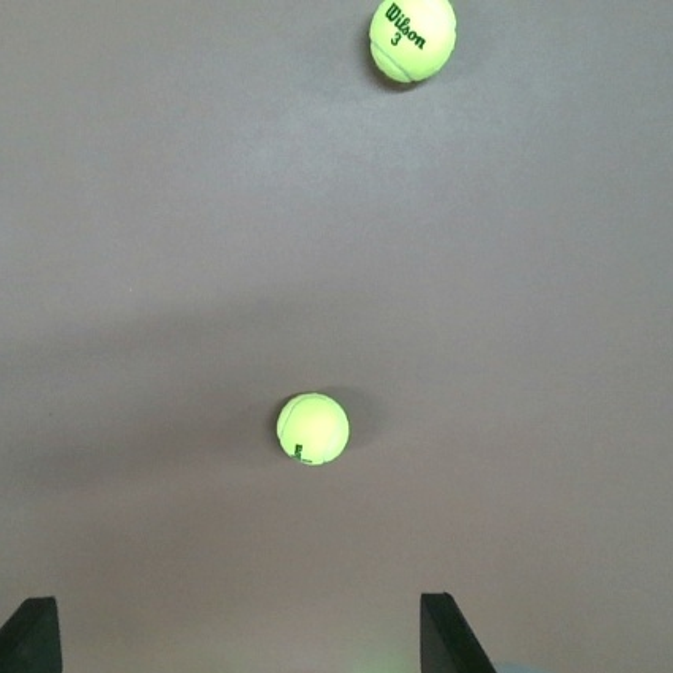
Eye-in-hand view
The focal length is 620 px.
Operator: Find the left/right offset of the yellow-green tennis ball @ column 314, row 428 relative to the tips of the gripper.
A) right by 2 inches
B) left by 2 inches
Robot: A
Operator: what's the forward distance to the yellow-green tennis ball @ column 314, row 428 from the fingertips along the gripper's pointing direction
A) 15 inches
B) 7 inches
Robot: A
